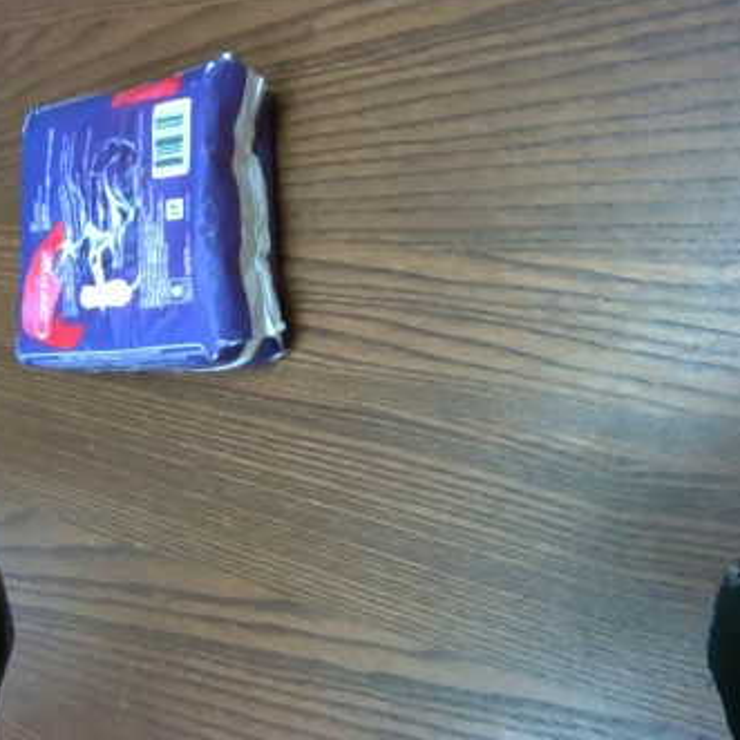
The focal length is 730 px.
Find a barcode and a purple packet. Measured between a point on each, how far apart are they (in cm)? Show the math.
Barcode: pixel (171, 112), depth ≈ 30.4 cm
Purple packet: pixel (146, 224), depth ≈ 30.5 cm
Gap across the image ≈ 4.8 cm
Depth gap = 30.5 - 30.4 = 0.1 cm
Distance = √(gap across the image² + depth gap²) = √(4.8² + 0.1²) = 4.8 cm
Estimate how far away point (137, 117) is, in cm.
31.2
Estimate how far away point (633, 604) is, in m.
0.26
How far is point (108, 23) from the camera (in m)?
0.41
